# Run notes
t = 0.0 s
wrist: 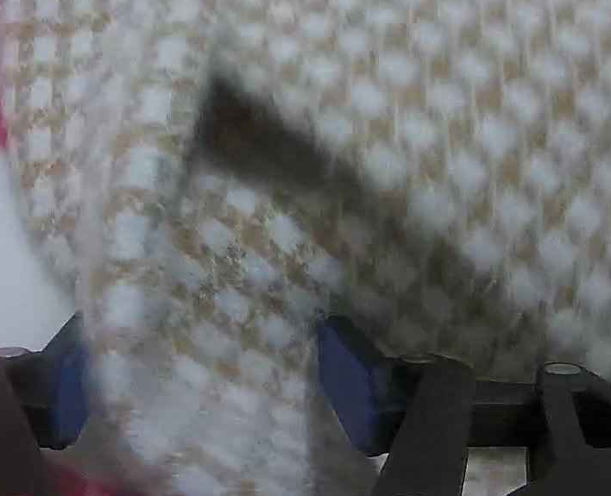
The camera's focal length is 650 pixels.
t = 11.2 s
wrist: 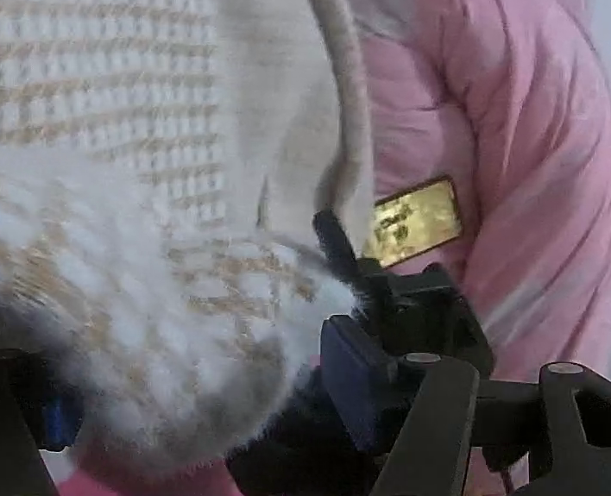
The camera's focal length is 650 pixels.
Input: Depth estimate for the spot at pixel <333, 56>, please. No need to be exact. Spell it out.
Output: forty centimetres
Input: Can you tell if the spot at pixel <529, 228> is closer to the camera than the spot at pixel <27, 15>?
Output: no
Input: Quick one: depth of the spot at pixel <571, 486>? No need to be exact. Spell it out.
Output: seven centimetres
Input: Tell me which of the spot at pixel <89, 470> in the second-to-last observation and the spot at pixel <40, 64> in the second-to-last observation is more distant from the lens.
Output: the spot at pixel <40, 64> in the second-to-last observation
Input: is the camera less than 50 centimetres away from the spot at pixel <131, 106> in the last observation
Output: yes
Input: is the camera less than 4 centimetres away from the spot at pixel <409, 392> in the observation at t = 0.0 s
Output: no
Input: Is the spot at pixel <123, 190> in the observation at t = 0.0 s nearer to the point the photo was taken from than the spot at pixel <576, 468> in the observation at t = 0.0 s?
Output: no
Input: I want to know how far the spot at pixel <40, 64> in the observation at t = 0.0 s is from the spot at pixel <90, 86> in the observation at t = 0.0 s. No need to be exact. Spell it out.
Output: two centimetres
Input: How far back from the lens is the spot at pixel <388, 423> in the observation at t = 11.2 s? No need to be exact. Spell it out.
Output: eleven centimetres
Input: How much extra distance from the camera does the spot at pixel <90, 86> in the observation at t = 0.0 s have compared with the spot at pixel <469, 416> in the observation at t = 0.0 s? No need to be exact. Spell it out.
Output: seven centimetres
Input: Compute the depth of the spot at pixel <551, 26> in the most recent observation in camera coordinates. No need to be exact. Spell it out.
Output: sixty-seven centimetres
